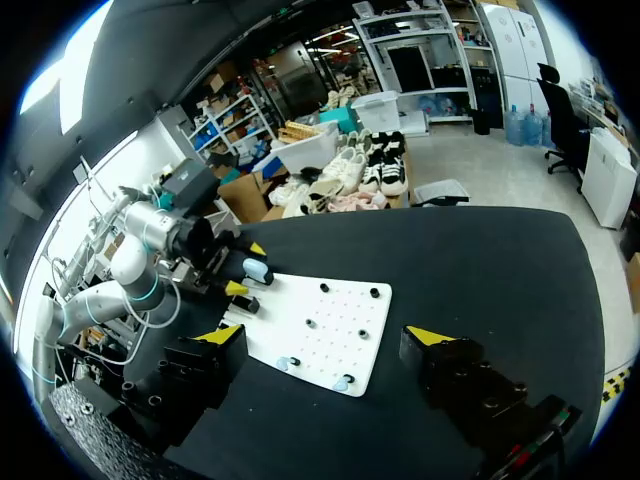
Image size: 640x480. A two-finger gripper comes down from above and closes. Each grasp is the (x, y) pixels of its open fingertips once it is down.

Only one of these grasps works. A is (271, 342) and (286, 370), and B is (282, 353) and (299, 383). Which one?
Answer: B

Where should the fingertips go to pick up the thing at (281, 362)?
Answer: [[277, 368], [305, 364]]

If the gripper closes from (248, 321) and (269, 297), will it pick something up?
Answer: Yes

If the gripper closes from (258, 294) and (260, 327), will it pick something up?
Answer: No

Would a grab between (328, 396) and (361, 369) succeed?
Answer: No

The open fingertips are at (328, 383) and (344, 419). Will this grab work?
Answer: No

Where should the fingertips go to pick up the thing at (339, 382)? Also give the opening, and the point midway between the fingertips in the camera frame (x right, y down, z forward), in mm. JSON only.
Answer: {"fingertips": [[338, 365], [353, 402]], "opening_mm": 53, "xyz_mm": [25, 158, 215]}

